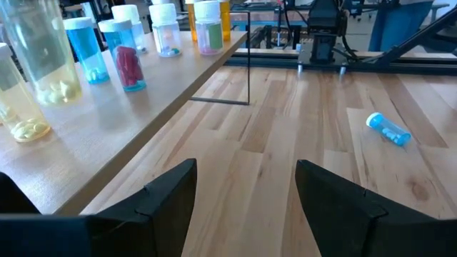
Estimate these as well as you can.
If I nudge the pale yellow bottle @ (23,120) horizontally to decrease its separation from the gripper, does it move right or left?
right
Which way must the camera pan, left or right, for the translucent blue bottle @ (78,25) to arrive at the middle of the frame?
left
